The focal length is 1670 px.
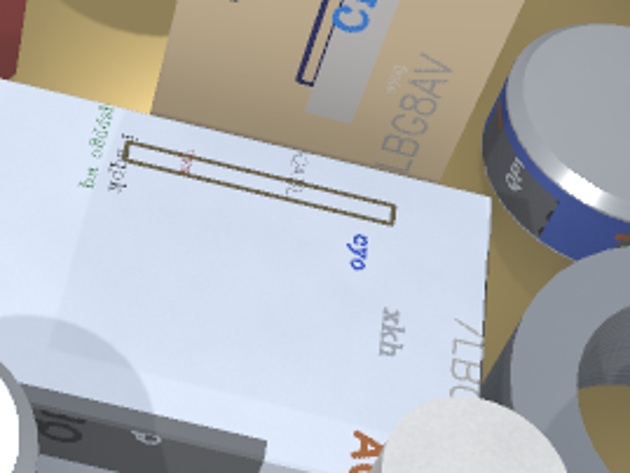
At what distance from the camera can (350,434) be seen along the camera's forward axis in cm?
41.2

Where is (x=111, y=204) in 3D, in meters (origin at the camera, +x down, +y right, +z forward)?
(-0.008, -0.053, 0.436)

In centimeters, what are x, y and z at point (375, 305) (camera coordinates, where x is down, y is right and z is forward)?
(1.8, 1.6, 43.7)

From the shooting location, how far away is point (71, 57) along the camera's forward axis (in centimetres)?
55.0

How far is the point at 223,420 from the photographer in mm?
406

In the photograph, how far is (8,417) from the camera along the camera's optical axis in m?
0.316

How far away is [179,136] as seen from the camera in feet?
1.492

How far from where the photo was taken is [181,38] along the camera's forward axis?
46.4cm

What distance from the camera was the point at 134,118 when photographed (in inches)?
17.91

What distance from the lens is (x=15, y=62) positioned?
53.4cm

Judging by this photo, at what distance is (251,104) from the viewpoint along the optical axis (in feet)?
1.580
